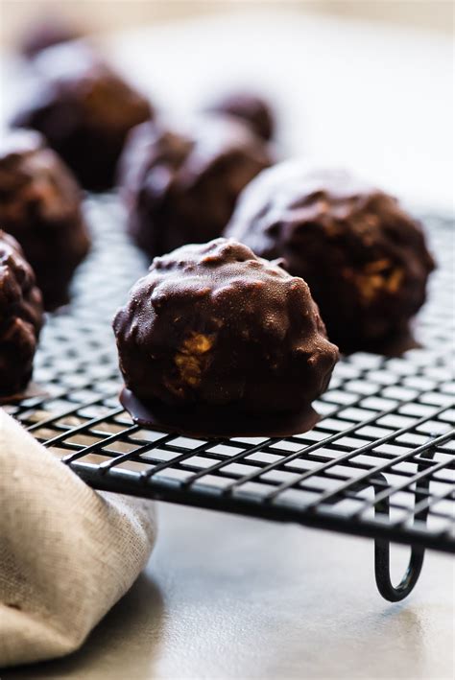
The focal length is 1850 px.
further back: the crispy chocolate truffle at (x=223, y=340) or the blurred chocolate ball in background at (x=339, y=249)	the blurred chocolate ball in background
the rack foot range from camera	32.4 cm
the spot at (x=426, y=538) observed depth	29.0 cm
